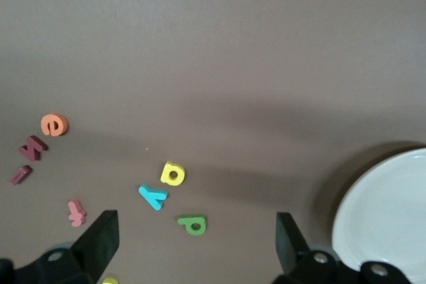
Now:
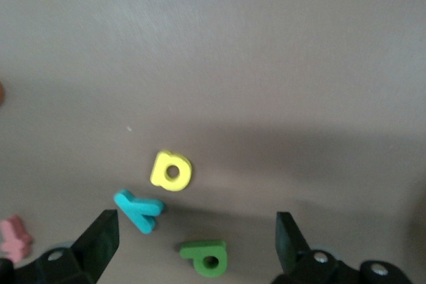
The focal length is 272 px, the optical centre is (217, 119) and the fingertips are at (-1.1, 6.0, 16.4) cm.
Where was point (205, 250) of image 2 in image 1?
[193, 219]
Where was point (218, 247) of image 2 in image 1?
[201, 218]
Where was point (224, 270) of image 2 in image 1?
[204, 231]
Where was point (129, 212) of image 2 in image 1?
[147, 198]
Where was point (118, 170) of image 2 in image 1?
[140, 173]
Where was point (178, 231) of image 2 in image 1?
[176, 208]
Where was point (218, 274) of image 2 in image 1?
[201, 233]
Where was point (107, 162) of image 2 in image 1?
[134, 168]
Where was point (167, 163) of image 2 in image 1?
[170, 170]
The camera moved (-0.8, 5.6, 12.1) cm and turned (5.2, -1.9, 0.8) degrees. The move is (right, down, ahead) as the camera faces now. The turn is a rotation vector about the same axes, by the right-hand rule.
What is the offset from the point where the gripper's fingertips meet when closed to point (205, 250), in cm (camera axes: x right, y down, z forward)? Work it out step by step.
In image 1: (193, 219)
Lens distortion: small
Corrected for the turn = (193, 219) rotated by (-5.2, 1.9, -0.8) degrees = (203, 248)
Shift in x = 203 - 205 = -2 px, too small to triangulate
Depth by eye ≈ 19.0 cm
Right of the camera = (x - centre x) * depth / focal length = (205 - 217) * 19.0 / 272 = -0.8 cm
Down from the camera = (y - centre y) * depth / focal length = (250 - 119) * 19.0 / 272 = 9.2 cm
From the fingertips = (right, down, depth) - fingertips = (-0.8, 9.2, 19.0) - (-1.1, 6.0, 16.4) = (0.3, 3.2, 2.6) cm
Is that point where the fingertips would close? no
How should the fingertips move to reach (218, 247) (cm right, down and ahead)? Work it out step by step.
In image 1: (201, 218)
Lens distortion: small
Corrected for the turn = (201, 218) rotated by (-5.2, 1.9, -0.8) degrees = (211, 247)
Shift in x = 211 - 218 = -7 px, too small to triangulate
Depth by eye ≈ 18.9 cm
Right of the camera = (x - centre x) * depth / focal length = (218 - 217) * 18.9 / 272 = 0.1 cm
Down from the camera = (y - centre y) * depth / focal length = (247 - 119) * 18.9 / 272 = 8.9 cm
From the fingertips = (right, down, depth) - fingertips = (0.1, 8.9, 18.9) - (-1.1, 6.0, 16.4) = (1.2, 2.9, 2.5) cm
Is that point where the fingertips would close? no
